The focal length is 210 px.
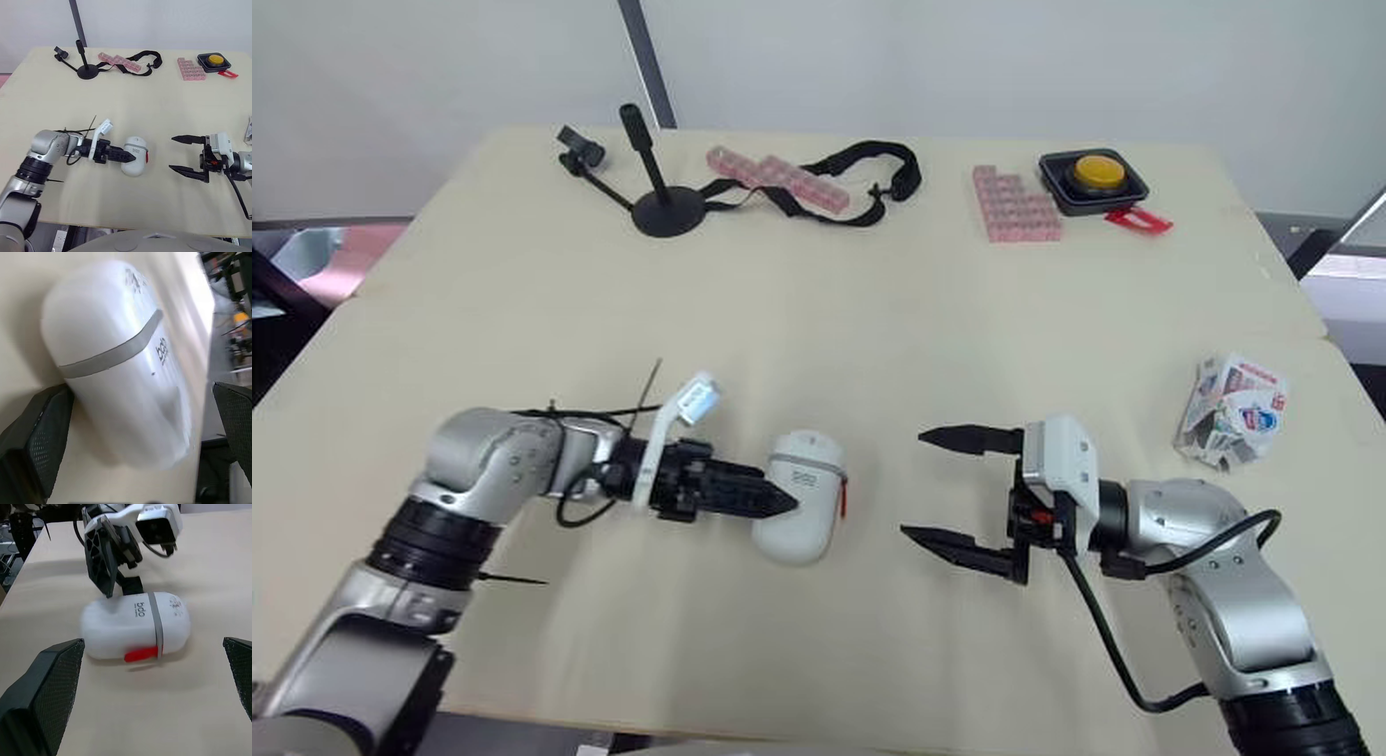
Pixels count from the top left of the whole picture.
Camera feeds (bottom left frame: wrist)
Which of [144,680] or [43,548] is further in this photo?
[43,548]

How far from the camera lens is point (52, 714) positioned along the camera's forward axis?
67 millimetres

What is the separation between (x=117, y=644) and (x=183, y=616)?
0.070 meters

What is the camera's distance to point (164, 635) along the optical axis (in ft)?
0.625

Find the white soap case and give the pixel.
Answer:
(134, 627)

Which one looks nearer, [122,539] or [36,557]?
[122,539]

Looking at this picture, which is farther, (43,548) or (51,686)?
(43,548)

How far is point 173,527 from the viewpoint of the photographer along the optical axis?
0.227m

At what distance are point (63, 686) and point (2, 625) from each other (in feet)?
0.786

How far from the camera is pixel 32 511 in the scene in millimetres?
311

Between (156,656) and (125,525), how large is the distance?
0.518 feet

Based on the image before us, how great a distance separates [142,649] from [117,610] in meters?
0.048

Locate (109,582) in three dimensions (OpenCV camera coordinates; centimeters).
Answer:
(-1.5, -4.5, 19.6)

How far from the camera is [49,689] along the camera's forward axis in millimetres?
65

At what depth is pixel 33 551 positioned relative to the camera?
1.801 ft

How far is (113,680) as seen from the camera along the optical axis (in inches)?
7.20

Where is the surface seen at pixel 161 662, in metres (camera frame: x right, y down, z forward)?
(0.034, 0.032, 0.195)

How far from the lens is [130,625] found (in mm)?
195
